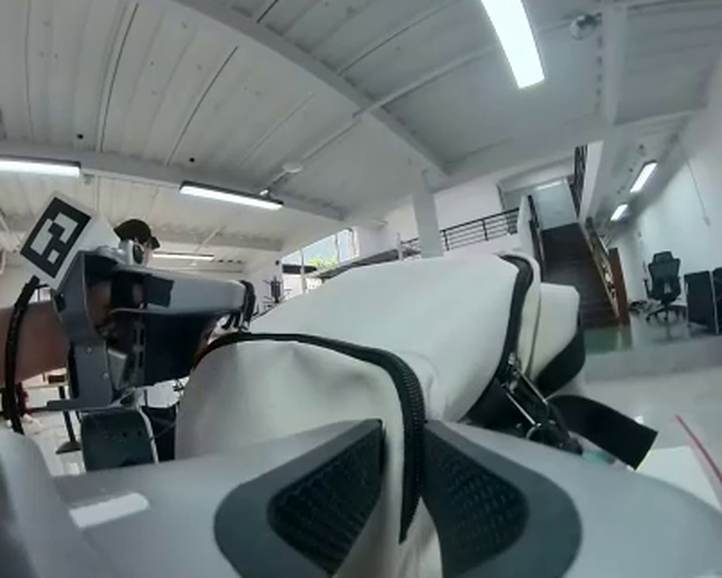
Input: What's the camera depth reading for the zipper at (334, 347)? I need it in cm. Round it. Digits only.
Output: 14
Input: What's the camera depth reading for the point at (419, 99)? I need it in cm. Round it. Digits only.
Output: 208
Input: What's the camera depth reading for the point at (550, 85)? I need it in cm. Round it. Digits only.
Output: 172
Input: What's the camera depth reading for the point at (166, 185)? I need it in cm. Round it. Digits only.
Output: 259
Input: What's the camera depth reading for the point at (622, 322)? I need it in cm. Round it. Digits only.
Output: 299
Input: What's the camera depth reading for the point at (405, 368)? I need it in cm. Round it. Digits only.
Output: 11
